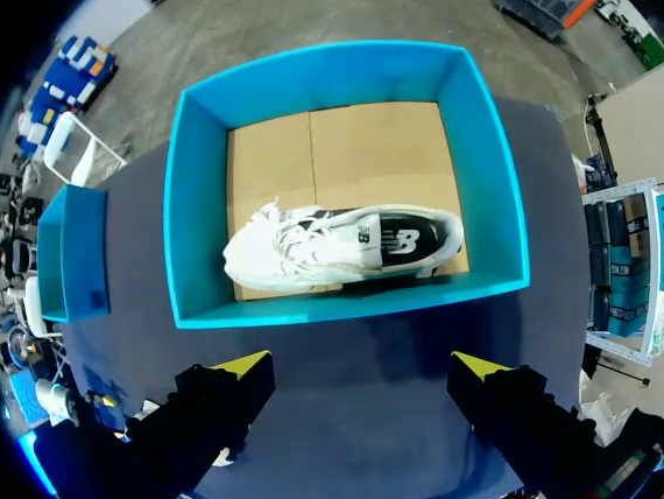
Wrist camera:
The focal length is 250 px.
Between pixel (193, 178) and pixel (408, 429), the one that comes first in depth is pixel (193, 178).
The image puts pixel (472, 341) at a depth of 31.5 centimetres.
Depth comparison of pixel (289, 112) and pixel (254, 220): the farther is pixel (289, 112).
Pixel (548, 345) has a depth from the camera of 29.4 centimetres.
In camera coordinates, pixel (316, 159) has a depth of 34.9 centimetres.
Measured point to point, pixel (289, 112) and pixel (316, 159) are 9.9 centimetres apart.
